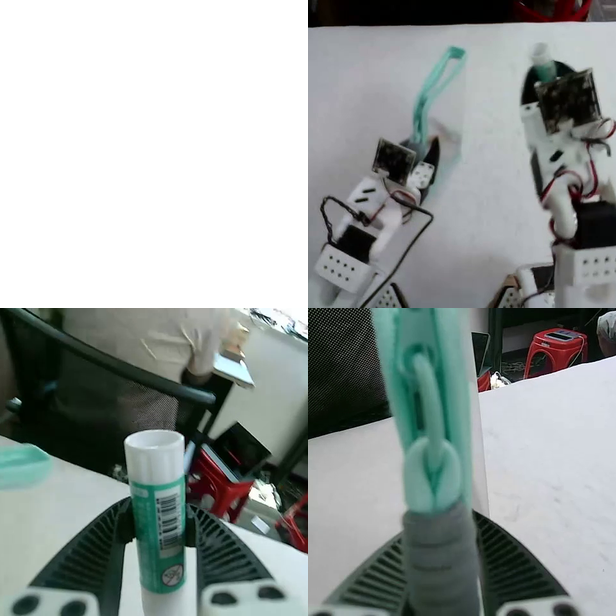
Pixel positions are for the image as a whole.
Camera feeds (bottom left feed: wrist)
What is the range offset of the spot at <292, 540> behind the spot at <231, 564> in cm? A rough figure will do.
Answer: 168 centimetres
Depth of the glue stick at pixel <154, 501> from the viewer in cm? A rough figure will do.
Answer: 12 centimetres
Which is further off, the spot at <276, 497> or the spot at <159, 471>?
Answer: The spot at <276, 497>
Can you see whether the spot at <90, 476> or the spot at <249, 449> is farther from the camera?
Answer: The spot at <249, 449>
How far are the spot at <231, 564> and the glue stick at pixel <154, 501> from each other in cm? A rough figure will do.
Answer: 4 centimetres
